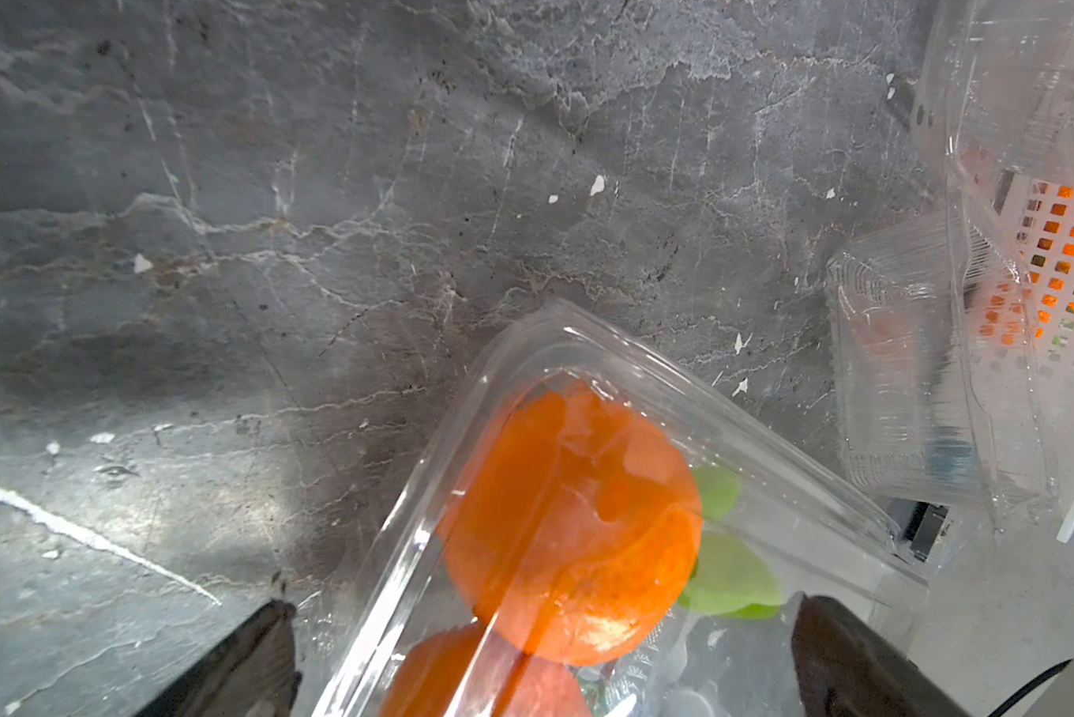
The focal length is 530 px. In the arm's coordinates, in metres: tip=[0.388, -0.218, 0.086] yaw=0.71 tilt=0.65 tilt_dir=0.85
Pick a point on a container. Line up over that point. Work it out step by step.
Container: pixel (497, 624)
Spot straight below the gripper: (398, 449)
Error right in the picture ≈ 0.006 m
Error up in the picture ≈ -0.029 m
Picture right, in the arm's axes = (cos(yaw), sin(yaw)) = (cos(0.71), sin(0.71)) = (0.758, 0.652)
Picture up, in the arm's axes = (-sin(yaw), cos(yaw)) = (-0.652, 0.758)
Move = error right · picture right + error up · picture up = 0.006 · (0.758, 0.652) + (-0.029) · (-0.652, 0.758) = (0.023, -0.018) m
Goal = tip + move = (0.388, -0.218) + (0.023, -0.018) = (0.411, -0.236) m
Length of the move = √(0.023² + (-0.018)²) = 0.029 m
Lined up before the move (within 0.02 m)? 0.029 ≥ 0.02, so no
